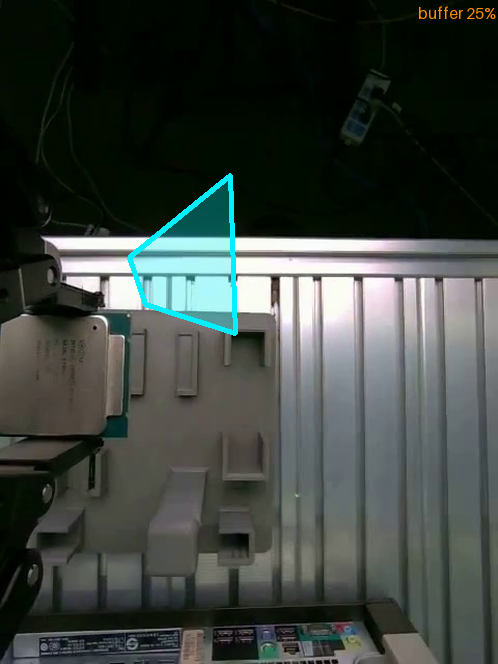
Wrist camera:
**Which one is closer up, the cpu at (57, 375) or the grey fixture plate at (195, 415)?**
the cpu

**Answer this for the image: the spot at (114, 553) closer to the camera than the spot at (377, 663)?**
nope

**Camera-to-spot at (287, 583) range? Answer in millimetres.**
roughly 374 mm

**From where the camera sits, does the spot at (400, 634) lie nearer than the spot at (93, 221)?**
yep

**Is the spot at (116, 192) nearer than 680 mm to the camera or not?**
nope

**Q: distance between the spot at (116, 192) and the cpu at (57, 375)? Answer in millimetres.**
roughly 1187 mm

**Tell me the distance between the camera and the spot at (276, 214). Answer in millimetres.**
roughly 1220 mm

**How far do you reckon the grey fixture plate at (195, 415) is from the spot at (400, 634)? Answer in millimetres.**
roughly 240 mm

